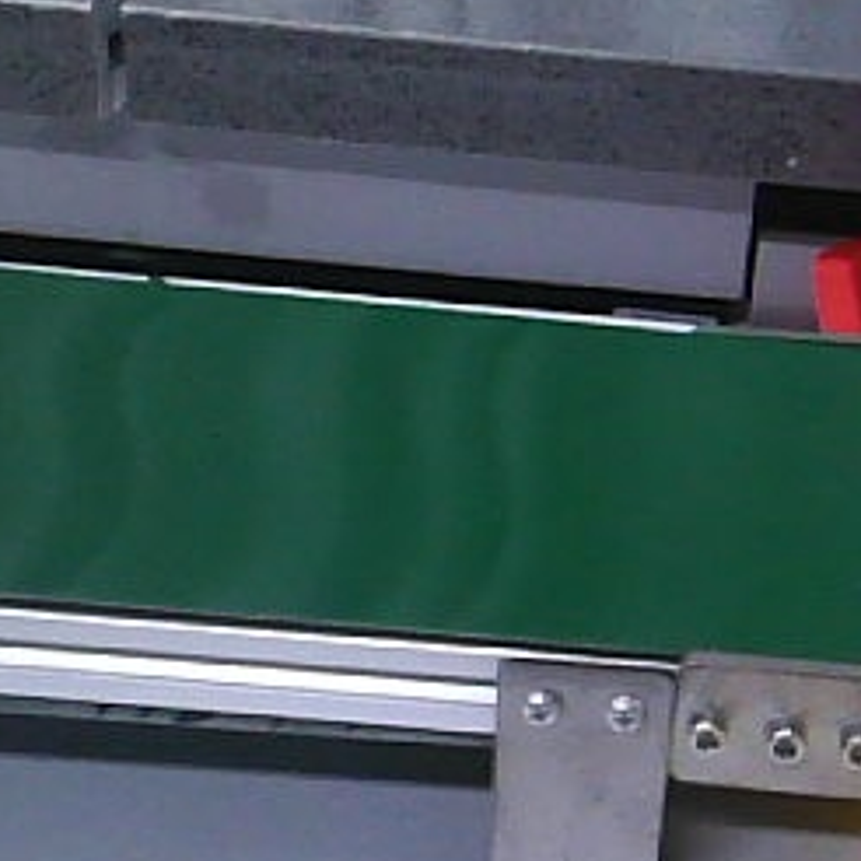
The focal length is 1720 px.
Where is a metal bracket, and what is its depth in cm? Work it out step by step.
Location: (582, 743)
Endpoints: (493, 797), (664, 804)
Size in the image = √((664 - 493)² + (804 - 797)²) = 171 px
Actual size ≈ 3.3 cm
Depth = focal length × actual size / size in the image = 1720 × 3.3 / 171 = 33.2 cm
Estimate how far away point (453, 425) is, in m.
0.394
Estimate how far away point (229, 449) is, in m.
0.376
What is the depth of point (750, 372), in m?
0.431
